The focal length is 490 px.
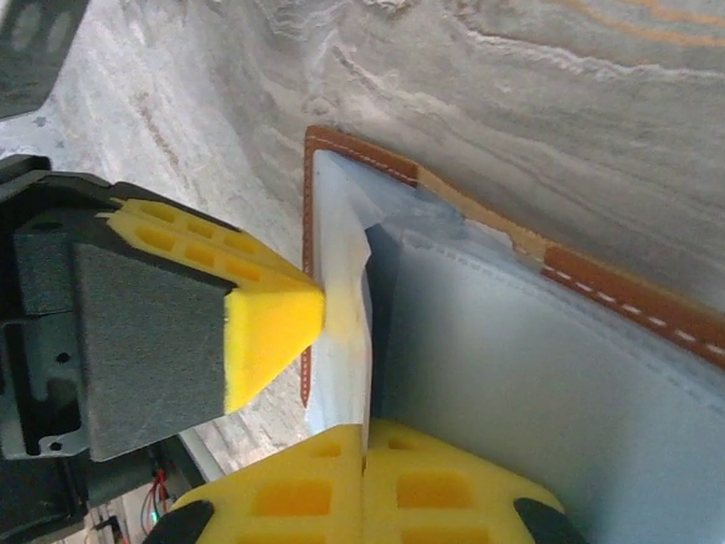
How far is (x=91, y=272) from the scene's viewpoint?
0.339ft

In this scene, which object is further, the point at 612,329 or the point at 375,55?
the point at 375,55

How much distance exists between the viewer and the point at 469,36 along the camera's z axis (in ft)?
0.316

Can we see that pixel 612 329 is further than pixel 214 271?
No

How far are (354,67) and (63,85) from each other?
17.90 inches

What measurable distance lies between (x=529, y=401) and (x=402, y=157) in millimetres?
65

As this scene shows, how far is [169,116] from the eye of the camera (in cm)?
24.2

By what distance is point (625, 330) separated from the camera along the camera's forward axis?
0.072m

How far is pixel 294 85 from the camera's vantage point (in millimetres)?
149

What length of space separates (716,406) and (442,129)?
7.2 cm

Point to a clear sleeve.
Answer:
(345, 281)

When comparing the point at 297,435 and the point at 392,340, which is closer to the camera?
the point at 392,340

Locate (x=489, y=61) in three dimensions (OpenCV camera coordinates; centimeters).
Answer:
(2.5, -4.1, 9.4)

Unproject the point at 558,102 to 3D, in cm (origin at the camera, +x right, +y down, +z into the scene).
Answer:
(3.5, -3.0, 8.5)

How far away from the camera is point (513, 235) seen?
94mm

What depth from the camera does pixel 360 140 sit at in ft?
0.421

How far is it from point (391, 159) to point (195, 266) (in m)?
0.054

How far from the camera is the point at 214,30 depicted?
0.183 meters
